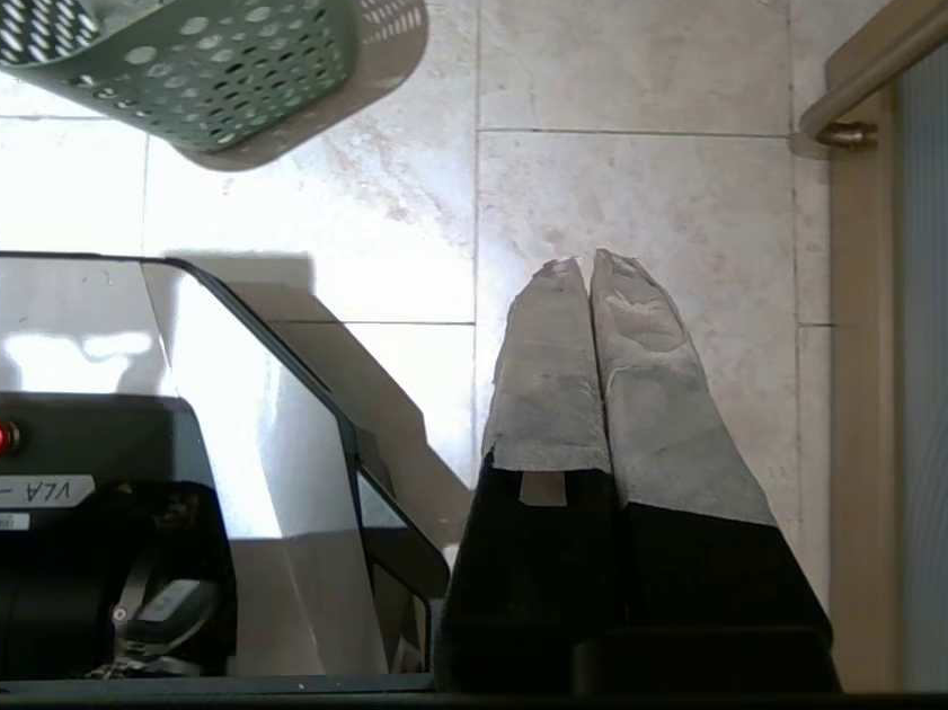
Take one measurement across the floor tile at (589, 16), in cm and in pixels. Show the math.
Physical size ≈ 32.0 cm
Edges: (483, 16), (786, 16)
Size in the image = 786 - 483 = 303 px
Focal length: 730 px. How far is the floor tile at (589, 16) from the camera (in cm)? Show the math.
Distance = focal length · physical size / size in the image = 730 · 32.0 / 303 = 77.1 cm
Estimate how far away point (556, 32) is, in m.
0.750
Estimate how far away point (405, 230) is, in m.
0.731
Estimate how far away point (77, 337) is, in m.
0.472
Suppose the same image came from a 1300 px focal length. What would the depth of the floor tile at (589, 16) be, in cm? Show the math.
Distance = focal length · physical size / size in the image = 1300 · 32.0 / 303 = 137.3 cm
